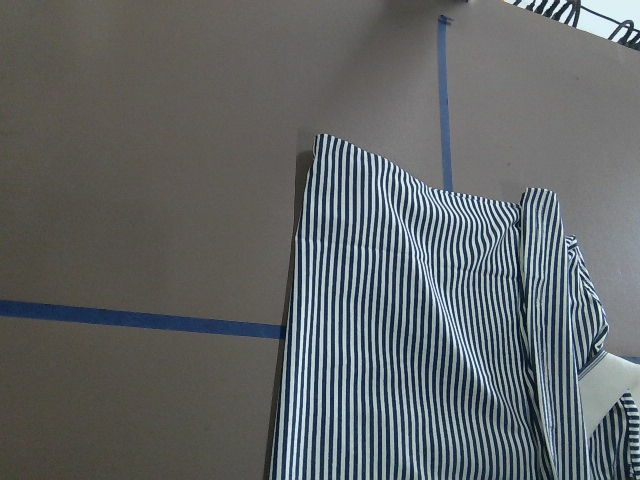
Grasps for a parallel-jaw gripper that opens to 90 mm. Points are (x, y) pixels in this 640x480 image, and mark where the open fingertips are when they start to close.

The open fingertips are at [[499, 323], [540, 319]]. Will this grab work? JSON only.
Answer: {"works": true}

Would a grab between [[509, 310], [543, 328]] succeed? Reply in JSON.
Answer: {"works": true}

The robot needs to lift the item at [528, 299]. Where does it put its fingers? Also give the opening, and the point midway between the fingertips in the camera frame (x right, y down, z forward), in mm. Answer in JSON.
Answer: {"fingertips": [[493, 307], [551, 319]], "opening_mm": 60, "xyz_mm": [175, 61, 401]}

